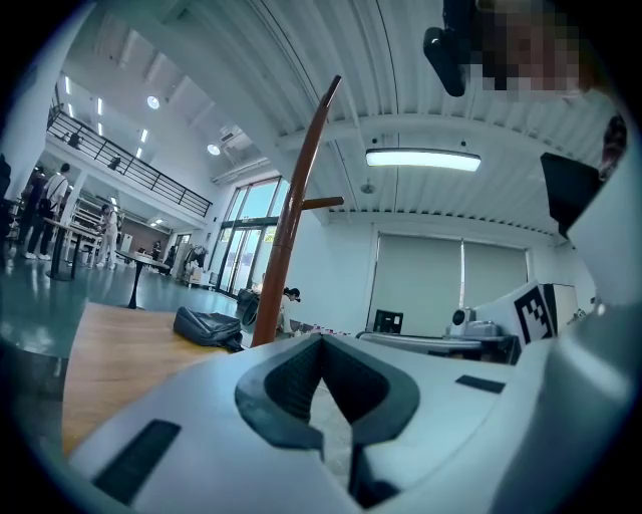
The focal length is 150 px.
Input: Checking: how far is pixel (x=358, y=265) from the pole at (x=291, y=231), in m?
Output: ~2.89 m
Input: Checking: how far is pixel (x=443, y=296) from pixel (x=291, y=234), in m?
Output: ~3.35 m
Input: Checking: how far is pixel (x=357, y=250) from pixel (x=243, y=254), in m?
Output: ~3.69 m
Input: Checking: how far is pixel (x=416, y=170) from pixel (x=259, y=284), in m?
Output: ~4.31 m
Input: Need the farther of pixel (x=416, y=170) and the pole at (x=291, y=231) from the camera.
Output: Pixel (x=416, y=170)
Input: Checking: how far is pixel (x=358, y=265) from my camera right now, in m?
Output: ~3.00 m
